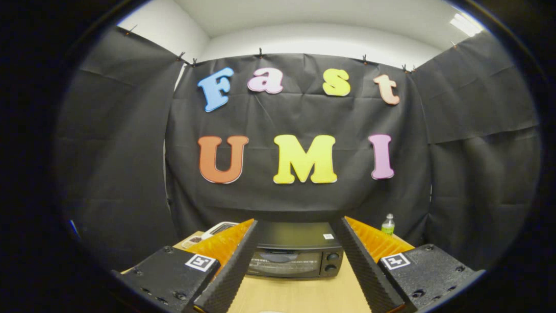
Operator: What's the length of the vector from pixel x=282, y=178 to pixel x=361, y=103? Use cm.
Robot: 75.7 centimetres
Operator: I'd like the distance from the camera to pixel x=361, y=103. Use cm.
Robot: 93.5 centimetres
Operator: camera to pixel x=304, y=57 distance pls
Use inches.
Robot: 39.9 inches
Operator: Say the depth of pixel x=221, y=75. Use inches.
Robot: 41.5 inches
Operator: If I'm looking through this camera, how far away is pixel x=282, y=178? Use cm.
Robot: 91.7 centimetres
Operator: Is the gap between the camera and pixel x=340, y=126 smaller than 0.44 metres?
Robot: no
